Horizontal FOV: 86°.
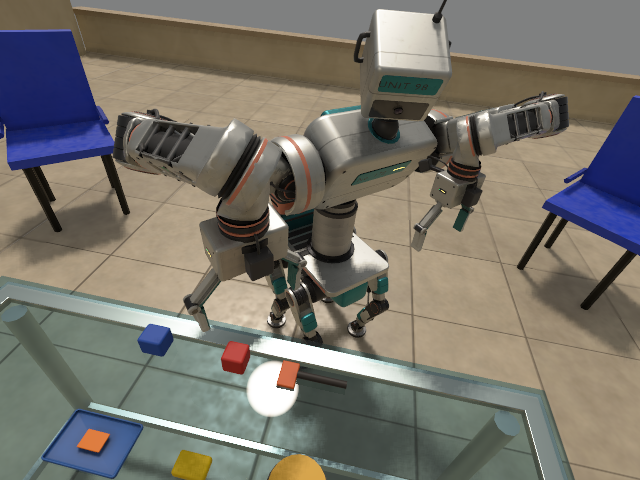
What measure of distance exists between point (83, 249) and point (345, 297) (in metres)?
1.711

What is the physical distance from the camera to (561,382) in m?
1.629

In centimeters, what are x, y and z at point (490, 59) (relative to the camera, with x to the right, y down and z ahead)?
(235.6, -249.4, 472.3)

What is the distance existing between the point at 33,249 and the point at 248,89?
355.5 cm

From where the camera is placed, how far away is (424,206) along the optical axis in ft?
9.038

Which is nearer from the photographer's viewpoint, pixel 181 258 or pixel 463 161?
pixel 463 161

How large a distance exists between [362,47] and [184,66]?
110.87 inches

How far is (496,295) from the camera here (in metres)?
2.043

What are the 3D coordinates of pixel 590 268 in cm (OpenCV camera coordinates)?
(182.9, 19.3, 231.1)

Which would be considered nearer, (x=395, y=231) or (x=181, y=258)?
(x=181, y=258)

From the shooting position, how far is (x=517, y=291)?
208.3 centimetres

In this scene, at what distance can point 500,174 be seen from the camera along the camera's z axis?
331.9cm

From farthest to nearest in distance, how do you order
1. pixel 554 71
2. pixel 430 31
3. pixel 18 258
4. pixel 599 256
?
pixel 554 71
pixel 599 256
pixel 18 258
pixel 430 31

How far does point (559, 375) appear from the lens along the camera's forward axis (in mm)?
1657

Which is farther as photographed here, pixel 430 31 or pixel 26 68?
pixel 26 68

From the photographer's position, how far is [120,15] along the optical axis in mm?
5188

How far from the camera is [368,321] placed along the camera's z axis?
166.3cm

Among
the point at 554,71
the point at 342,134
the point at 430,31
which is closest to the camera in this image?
the point at 430,31

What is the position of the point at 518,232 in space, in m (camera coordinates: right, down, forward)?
(1.495, -0.056, 2.575)

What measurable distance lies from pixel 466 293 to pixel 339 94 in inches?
150.19

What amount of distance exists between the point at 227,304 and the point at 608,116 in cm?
588.2

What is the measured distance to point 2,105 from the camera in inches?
78.76

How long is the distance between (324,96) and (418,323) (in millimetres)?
3882
